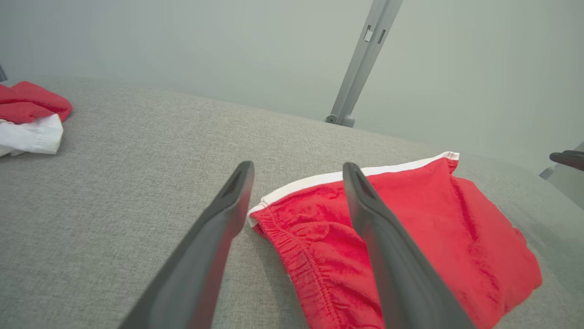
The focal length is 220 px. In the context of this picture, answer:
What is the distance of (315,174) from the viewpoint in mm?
261

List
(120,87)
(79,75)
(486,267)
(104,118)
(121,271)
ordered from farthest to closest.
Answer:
(79,75)
(120,87)
(104,118)
(486,267)
(121,271)

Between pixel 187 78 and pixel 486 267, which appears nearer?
pixel 486 267

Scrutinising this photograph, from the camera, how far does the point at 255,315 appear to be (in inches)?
5.72

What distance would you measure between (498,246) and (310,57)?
1.814ft

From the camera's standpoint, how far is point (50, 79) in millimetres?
309

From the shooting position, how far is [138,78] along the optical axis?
620 mm

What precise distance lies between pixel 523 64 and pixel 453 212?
0.71 meters

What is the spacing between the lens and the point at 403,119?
0.74m

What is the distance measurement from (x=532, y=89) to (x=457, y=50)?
329mm

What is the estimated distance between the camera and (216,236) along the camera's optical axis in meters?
0.07

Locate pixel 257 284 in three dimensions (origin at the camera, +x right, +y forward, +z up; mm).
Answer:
(-25, 159, -92)

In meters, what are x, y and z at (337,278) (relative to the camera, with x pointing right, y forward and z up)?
(0.030, 0.146, -0.080)

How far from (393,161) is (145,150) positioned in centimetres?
32.0

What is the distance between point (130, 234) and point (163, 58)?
0.58 meters

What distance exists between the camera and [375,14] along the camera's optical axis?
1.788 feet

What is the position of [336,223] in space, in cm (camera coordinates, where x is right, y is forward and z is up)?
(3.8, 18.6, -5.6)

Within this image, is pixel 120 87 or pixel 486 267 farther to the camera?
pixel 120 87

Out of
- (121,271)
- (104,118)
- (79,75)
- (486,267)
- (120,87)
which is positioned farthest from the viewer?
(79,75)

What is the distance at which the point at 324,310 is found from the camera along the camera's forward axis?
0.13 m

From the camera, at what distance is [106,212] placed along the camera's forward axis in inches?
6.76

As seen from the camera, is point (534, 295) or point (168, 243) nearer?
point (168, 243)

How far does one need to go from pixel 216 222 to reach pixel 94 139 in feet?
0.80
